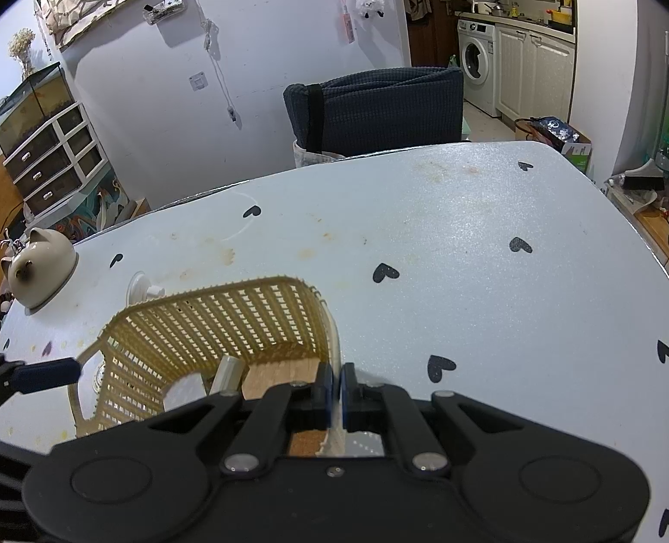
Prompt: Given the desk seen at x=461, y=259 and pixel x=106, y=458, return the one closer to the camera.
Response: Pixel x=106, y=458

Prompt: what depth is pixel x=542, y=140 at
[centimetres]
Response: 131.2 cm

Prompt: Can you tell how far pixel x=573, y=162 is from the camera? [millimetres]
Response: 1234 mm

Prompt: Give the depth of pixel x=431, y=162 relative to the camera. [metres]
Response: 0.456 m

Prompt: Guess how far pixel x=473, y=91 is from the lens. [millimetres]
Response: 2281 mm

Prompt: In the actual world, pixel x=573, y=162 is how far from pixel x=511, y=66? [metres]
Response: 0.992 m

